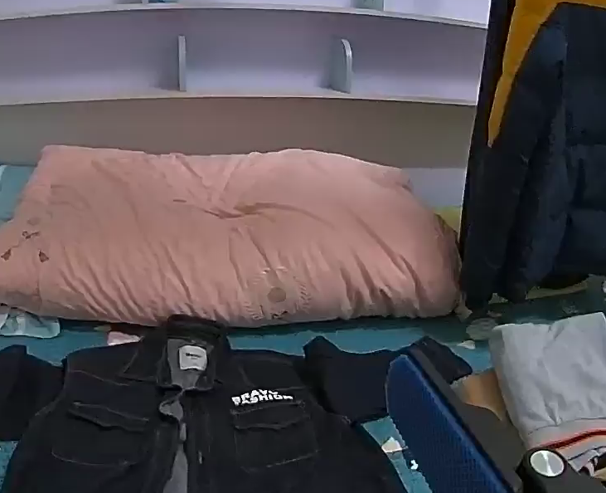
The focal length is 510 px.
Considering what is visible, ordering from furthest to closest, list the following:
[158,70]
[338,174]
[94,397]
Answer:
[158,70] > [338,174] > [94,397]

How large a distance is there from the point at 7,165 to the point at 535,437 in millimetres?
1494

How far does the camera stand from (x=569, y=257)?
1.004 metres

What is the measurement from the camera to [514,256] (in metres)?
0.909

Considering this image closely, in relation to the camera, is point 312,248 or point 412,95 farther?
point 412,95

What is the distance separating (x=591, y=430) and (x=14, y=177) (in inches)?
59.64

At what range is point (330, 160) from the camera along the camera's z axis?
1235 millimetres

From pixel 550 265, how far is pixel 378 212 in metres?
0.394

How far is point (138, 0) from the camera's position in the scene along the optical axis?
4.116 ft

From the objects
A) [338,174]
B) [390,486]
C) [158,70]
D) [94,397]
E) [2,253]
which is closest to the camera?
[390,486]

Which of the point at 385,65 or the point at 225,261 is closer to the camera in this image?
the point at 225,261

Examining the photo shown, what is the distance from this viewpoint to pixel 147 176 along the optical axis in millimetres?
1105

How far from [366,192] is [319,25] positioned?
0.582 m

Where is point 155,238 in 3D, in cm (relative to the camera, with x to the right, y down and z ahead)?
(-28.0, -1.4, 94.4)

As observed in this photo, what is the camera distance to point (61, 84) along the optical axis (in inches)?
50.55

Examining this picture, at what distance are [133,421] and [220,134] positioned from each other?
3.063 feet

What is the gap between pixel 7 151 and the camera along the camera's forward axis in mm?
1340

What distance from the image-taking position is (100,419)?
2.299 ft

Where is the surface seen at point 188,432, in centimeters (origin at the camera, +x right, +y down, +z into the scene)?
(-16.1, 28.3, 72.3)

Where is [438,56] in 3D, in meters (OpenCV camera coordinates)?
(0.451, -0.576, 1.498)

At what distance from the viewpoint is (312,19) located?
137.4cm

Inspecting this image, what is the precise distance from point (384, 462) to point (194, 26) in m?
1.182
